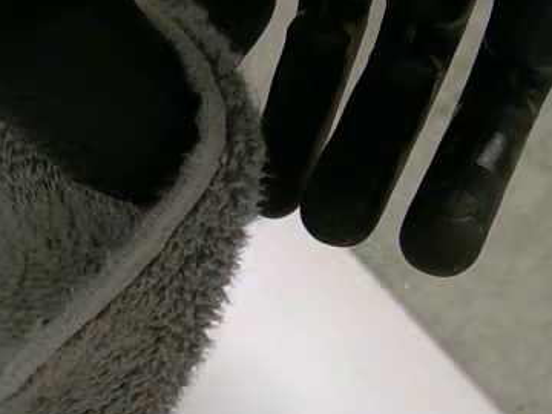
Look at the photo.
The depth of the point at (456, 333) is 611 mm.
From the lens, the point at (278, 26) is about 675 mm away.
Seen from the camera, the point at (361, 301) lies at a depth of 566 mm.
The distance between the lens and the point at (402, 384) is 503 mm.
The point at (483, 310) has a depth from the camera of 599 mm.
The scene depth at the point at (526, 405) is 585 mm.
